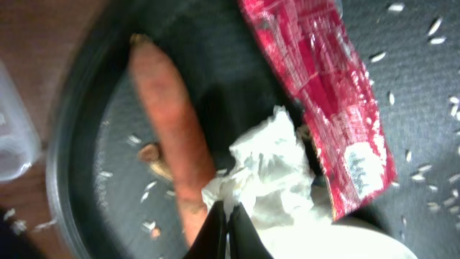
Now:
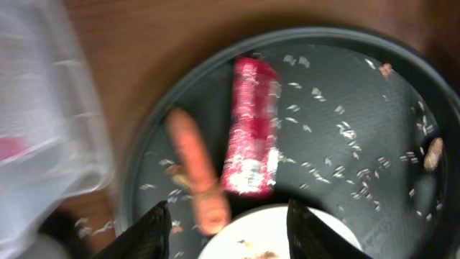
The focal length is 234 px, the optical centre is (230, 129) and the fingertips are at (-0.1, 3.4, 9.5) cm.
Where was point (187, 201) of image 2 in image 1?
[173, 199]
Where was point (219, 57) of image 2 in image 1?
out of view
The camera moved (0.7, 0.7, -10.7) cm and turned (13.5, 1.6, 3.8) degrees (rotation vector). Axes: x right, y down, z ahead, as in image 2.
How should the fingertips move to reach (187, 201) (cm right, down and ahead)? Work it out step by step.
In image 1: (173, 199)
Lens distortion: small
Without the rotation = (173, 199) rotated by (-13.5, -1.6, -3.8) degrees = (167, 270)
Shift in y = 270 - 201 = 69 px
Pixels from centre = 270 - 129 = 141 px
Depth = (focal length * move down - pixels from centre * move ahead) / shift = (234 * 0.7 - 141 * (-10.7)) / 69 = (163.8 - (-1508.7)) / 69 = 1672.5 / 69 = 24.2 cm
Right of the camera = (x - centre x) * depth / focal length = (187 - 230) * 24.2 / 234 = -4.4 cm
Down from the camera = (y - centre y) * depth / focal length = (201 - 129) * 24.2 / 234 = 7.4 cm
From the fingertips = (right, down, depth) - fingertips = (-4.4, 7.4, 24.2) - (-0.1, 3.4, 9.5) = (-4.3, 4.0, 14.7) cm
Would the fingertips close on that exact spot? no
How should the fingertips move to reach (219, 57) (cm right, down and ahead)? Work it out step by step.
In image 1: out of view, so can't triangulate
Estimated depth: about 19.3 cm
Right of the camera = (x - centre x) * depth / focal length = (219 - 230) * 19.3 / 234 = -0.9 cm
Down from the camera = (y - centre y) * depth / focal length = (57 - 129) * 19.3 / 234 = -5.9 cm
From the fingertips = (right, down, depth) - fingertips = (-0.9, -5.9, 19.3) - (-0.1, 3.4, 9.5) = (-0.8, -9.3, 9.8) cm
Would the fingertips close on that exact spot? no
